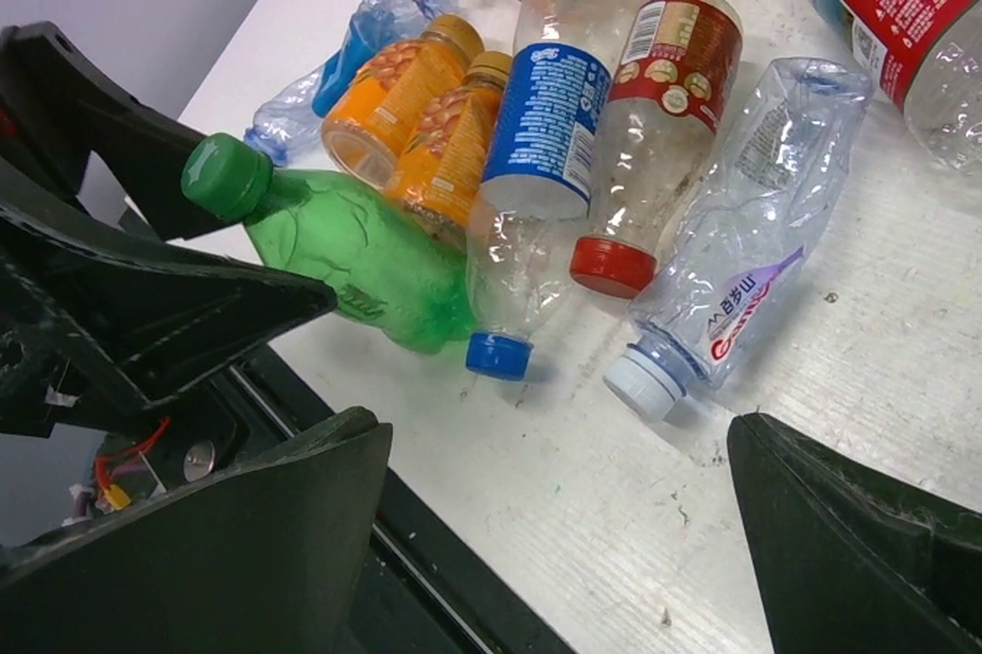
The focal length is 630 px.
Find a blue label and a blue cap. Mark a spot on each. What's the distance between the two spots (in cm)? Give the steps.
Blue label: pixel (558, 85), depth: about 31.2 cm
Blue cap: pixel (498, 352), depth: about 29.9 cm
Offset across the image: about 13.6 cm
Depth offset = 31.2 - 29.9 = 1.3 cm
Straight-line distance = sqrt(offset across the image^2 + depth offset^2) = sqrt(13.6^2 + 1.3^2) = 13.7 cm
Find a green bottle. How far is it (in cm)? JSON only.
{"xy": [332, 234], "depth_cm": 26.6}
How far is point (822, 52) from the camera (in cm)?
31.4
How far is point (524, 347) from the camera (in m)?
0.30
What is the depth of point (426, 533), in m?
0.33
